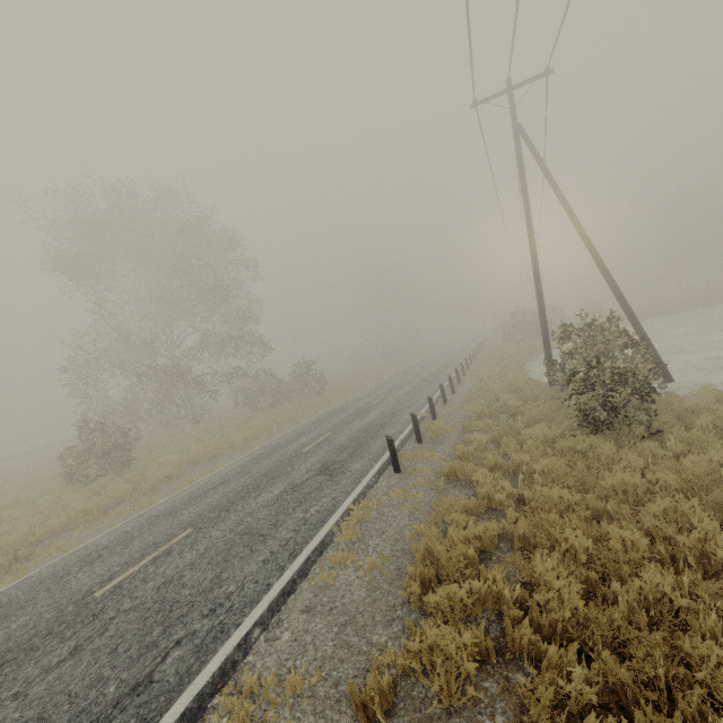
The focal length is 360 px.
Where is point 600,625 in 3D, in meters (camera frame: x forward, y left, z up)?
(3.81, -2.52, -2.78)

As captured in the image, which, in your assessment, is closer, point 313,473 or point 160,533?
point 160,533

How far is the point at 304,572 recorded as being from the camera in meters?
6.23

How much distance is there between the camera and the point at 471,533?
19.1ft

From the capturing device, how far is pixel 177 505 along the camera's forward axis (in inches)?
427

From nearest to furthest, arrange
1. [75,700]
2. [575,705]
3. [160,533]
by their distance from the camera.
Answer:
[575,705]
[75,700]
[160,533]

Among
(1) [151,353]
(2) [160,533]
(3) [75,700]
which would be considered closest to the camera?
(3) [75,700]

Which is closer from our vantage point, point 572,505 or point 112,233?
point 572,505

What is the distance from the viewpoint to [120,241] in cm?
2442

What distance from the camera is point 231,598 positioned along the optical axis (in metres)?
5.79

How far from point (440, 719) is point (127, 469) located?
19.2 metres

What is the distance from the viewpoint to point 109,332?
24062 mm

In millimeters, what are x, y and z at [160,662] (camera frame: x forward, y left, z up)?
(4758, 2639, -3962)

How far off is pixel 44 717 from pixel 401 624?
4357 millimetres

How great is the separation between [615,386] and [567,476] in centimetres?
335

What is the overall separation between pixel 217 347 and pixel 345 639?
29426 mm

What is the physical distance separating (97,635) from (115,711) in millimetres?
1805

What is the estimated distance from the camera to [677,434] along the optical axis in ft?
26.1

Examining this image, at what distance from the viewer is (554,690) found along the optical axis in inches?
137

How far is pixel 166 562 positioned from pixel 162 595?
127 centimetres

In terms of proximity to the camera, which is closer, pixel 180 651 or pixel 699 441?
pixel 180 651

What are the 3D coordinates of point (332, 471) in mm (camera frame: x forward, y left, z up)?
(10625, 847, -3237)
